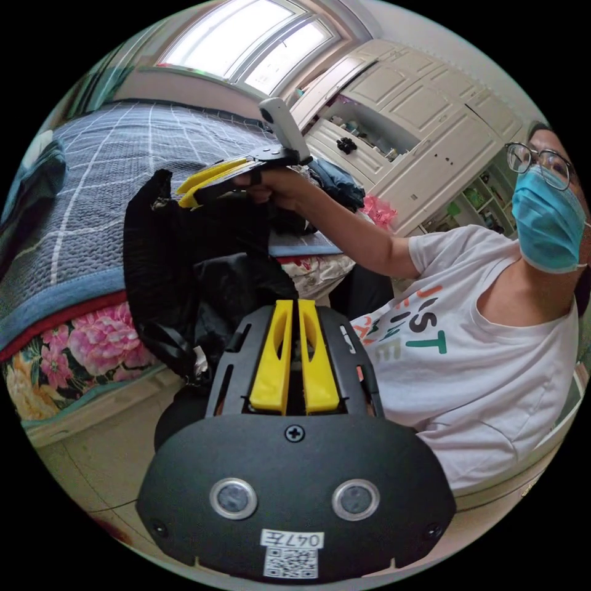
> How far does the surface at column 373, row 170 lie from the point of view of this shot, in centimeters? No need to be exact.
Estimated at 118 centimeters.
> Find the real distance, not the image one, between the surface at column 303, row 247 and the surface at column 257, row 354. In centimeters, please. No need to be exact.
They're about 43 centimeters apart.
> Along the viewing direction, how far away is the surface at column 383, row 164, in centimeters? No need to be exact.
Roughly 113 centimeters.
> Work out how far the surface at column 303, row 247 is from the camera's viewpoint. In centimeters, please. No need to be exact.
It's 47 centimeters away.
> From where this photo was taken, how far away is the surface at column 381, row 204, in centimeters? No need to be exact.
I'd estimate 116 centimeters.
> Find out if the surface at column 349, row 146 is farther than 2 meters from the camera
nope
